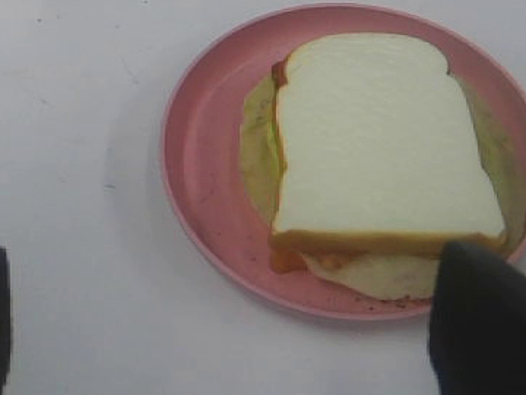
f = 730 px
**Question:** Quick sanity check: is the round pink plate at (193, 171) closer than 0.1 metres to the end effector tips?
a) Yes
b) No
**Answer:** b)

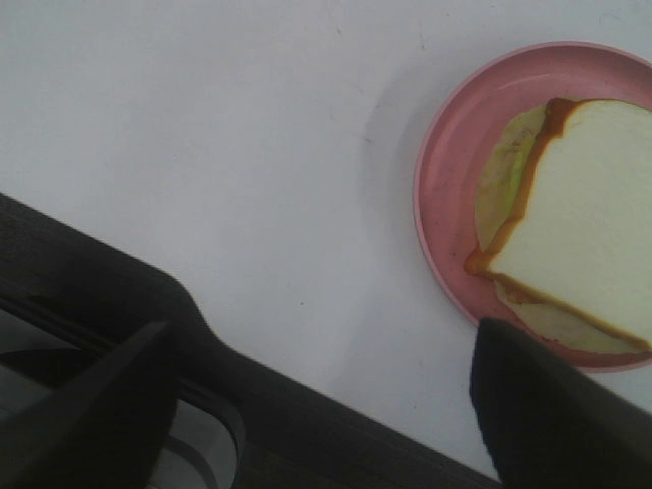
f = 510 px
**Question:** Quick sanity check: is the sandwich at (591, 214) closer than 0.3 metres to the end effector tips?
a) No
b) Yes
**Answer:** b)

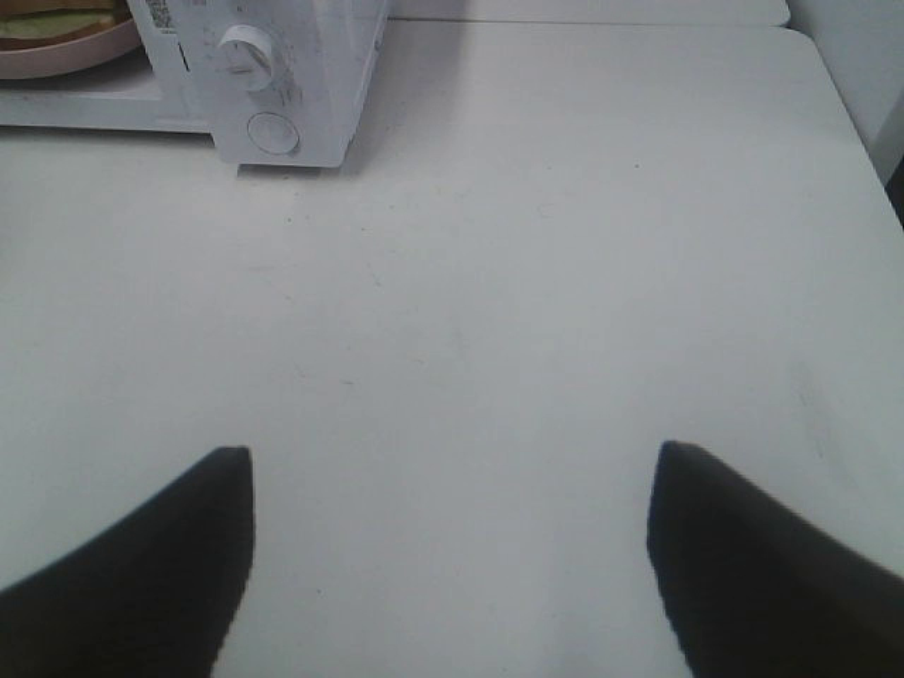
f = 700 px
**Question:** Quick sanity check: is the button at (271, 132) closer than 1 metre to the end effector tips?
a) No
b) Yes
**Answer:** b)

